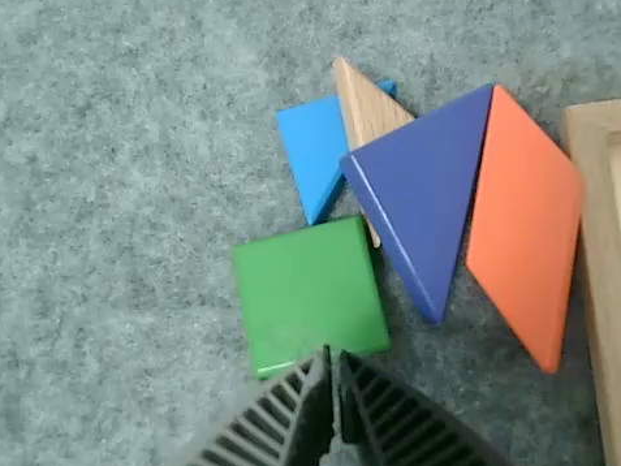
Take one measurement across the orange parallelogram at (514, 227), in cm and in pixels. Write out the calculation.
True span ≈ 2.6 cm
Endpoints: (471, 221), (577, 237)
Span in the image = √((577 - 471)² + (237 - 221)²) = 107 px
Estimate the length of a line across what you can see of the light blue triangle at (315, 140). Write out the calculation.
True span ≈ 2.8 cm
Endpoints: (305, 104), (333, 201)
Span in the image = √((333 - 305)² + (201 - 104)²) = 101 px
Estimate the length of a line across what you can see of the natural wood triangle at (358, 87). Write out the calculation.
True span ≈ 2.1 cm
Endpoints: (343, 57), (382, 134)
Span in the image = √((382 - 343)² + (134 - 57)²) = 86 px
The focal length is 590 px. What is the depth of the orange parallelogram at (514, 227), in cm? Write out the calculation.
Depth = focal length · true span / span in the image = 590 · 2.6 / 107 = 14.3 cm
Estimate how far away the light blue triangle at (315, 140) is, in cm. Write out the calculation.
Depth = focal length · true span / span in the image = 590 · 2.8 / 101 = 16.4 cm
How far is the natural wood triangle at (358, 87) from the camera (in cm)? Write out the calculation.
Depth = focal length · true span / span in the image = 590 · 2.1 / 86 = 14.4 cm
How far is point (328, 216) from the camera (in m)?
0.161
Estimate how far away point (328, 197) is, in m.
0.155
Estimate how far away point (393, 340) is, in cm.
15.2
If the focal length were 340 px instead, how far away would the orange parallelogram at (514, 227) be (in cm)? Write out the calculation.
Depth = focal length · true span / span in the image = 340 · 2.6 / 107 = 8.3 cm
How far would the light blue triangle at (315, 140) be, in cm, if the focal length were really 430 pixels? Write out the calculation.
Depth = focal length · true span / span in the image = 430 · 2.8 / 101 = 11.9 cm
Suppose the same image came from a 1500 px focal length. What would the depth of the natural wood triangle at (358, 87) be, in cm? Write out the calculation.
Depth = focal length · true span / span in the image = 1500 · 2.1 / 86 = 36.6 cm
